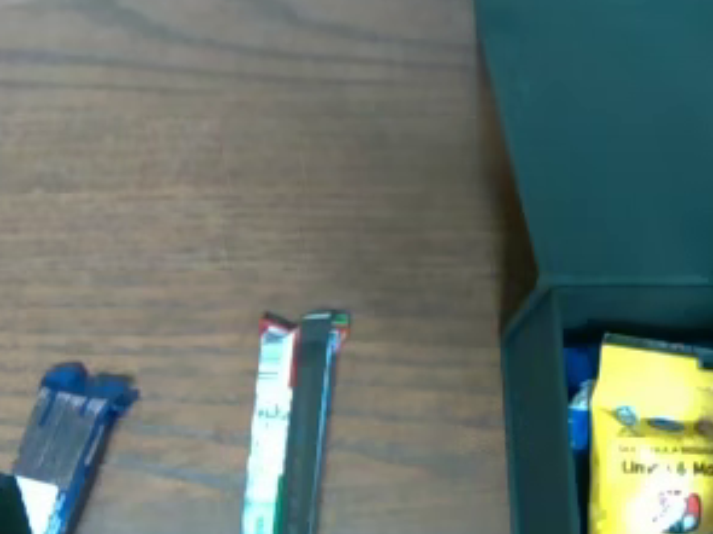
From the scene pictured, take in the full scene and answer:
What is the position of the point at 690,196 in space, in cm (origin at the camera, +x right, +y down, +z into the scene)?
(13.4, -2.8, 31.0)

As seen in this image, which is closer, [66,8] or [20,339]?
[20,339]

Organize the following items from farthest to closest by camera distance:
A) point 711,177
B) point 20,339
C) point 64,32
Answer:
point 64,32, point 20,339, point 711,177

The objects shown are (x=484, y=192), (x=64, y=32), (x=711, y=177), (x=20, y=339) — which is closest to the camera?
(x=711, y=177)

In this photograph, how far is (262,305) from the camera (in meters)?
0.36

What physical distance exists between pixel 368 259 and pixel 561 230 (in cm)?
10.0

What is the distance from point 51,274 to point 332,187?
13.4cm

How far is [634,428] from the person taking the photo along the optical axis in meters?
0.29

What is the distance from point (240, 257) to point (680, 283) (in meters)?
0.19

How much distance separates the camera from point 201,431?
1.111ft

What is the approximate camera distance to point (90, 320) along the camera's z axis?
0.35m

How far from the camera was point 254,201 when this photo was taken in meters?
0.37

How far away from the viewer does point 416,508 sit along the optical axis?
33.0 cm

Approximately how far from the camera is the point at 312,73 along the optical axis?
0.39m

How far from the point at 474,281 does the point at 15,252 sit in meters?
0.21

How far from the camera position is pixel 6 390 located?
0.34 metres

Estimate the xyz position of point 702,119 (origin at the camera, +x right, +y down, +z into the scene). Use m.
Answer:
(0.156, -0.066, 0.345)

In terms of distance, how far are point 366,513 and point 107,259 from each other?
0.530 ft

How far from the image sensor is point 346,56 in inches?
15.59

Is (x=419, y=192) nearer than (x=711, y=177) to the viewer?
No

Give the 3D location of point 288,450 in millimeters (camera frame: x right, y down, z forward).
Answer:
(-27, 73, 316)

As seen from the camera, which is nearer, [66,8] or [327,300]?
[327,300]

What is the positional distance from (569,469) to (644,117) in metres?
0.17
